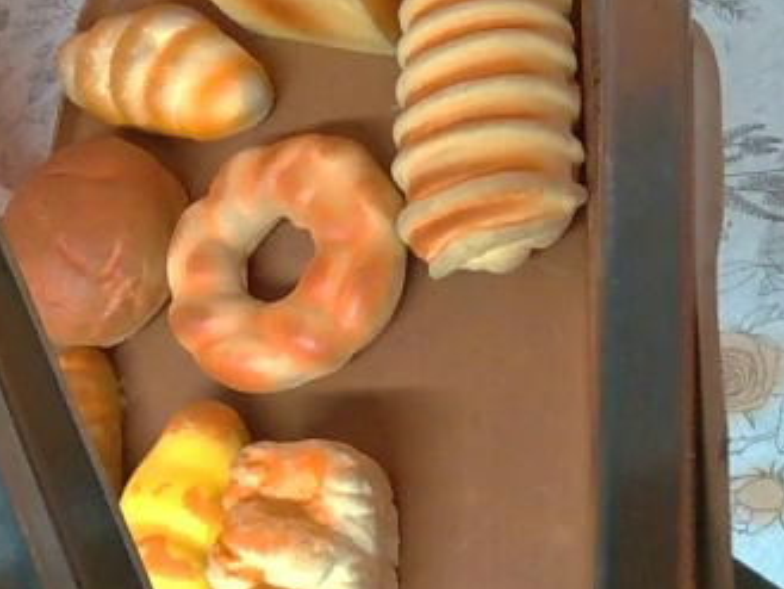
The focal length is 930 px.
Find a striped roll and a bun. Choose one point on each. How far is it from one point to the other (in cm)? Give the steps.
Striped roll: pixel (489, 91), depth ≈ 31.4 cm
Bun: pixel (96, 239), depth ≈ 38.1 cm
Offset in the image plane ≈ 15.6 cm
Depth offset = 38.1 − 31.4 = 6.7 cm
Straight-line distance = √(offset in the image plane² + depth offset²) = √(15.6² + 6.7²) = 17.0 cm
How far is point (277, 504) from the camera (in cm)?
29.9
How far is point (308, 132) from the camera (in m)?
0.40
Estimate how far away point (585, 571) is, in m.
0.28
